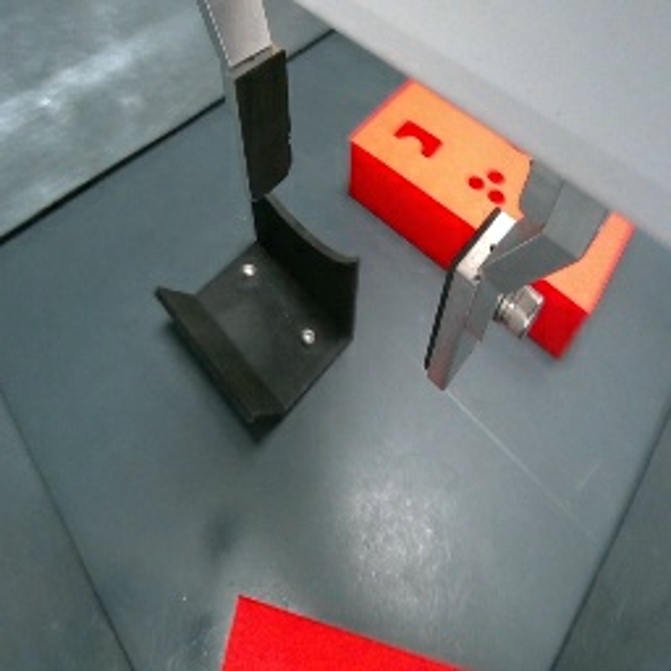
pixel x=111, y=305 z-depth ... 0.357 m.
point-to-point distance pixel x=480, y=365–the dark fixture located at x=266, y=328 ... 0.178 m.
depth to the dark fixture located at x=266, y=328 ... 0.340 m.
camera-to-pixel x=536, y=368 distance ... 0.333 m.
